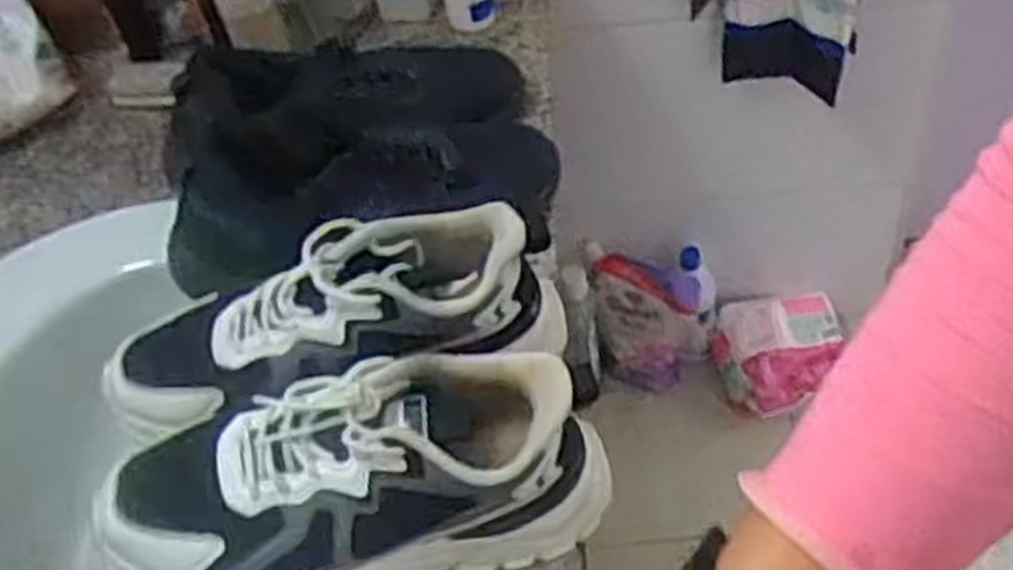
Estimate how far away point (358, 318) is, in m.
0.614
